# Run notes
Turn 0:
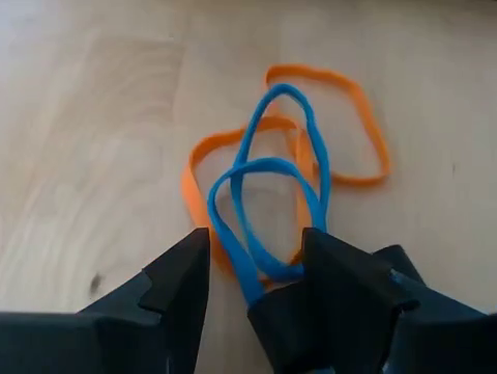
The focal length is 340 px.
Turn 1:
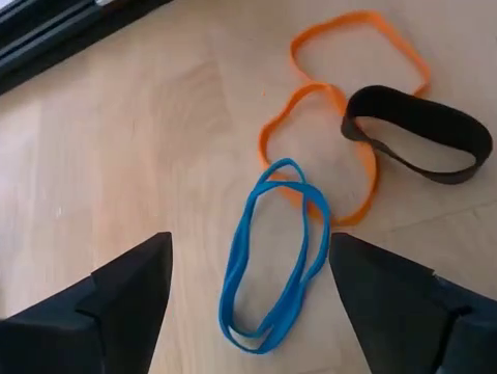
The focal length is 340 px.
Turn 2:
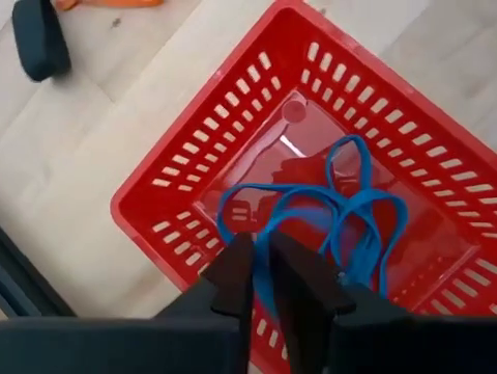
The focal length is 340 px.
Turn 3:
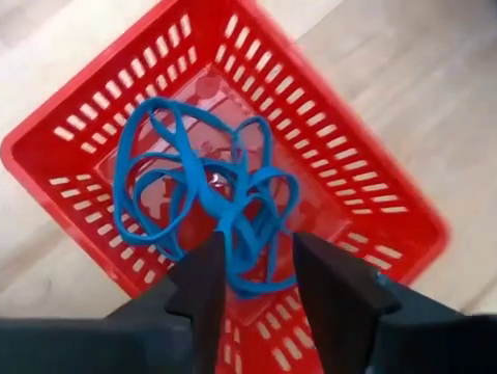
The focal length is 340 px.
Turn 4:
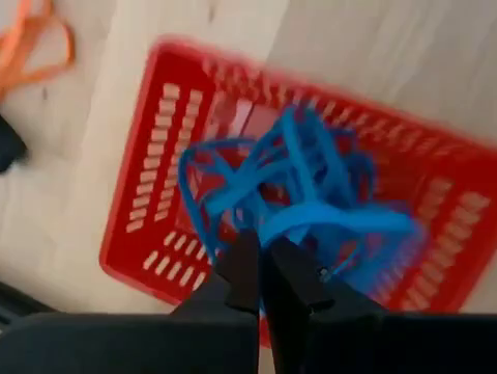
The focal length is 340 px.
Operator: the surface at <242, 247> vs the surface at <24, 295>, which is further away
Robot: the surface at <24, 295>
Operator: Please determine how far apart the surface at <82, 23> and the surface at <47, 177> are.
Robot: 0.102 m
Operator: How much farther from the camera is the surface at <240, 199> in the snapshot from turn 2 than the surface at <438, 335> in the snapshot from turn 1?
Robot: 0.120 m
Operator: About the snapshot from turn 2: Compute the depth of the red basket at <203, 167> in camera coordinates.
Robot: 0.173 m
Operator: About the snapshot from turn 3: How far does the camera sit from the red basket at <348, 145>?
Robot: 0.151 m
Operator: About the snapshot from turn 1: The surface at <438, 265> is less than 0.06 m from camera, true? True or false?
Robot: false
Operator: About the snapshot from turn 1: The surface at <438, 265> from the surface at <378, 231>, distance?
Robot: 0.023 m
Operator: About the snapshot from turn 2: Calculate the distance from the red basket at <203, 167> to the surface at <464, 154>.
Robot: 0.111 m
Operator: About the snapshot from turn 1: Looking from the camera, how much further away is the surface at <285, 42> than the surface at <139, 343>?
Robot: 0.111 m
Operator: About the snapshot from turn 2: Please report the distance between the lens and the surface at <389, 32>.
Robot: 0.175 m
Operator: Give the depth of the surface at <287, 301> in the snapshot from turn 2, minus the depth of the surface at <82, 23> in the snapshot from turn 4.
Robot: -0.110 m
